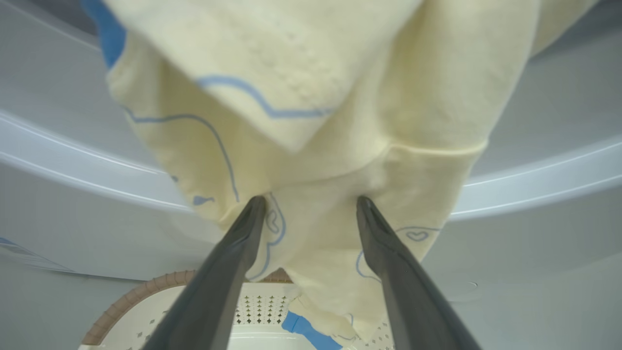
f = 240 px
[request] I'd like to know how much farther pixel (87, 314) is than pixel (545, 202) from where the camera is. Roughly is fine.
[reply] about 6 inches
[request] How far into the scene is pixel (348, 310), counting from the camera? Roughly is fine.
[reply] about 6 inches
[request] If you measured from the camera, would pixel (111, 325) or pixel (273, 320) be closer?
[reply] pixel (111, 325)
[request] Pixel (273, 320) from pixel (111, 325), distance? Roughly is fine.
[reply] about 6 inches
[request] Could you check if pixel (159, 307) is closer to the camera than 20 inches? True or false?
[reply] true
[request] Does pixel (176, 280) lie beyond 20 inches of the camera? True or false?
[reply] false
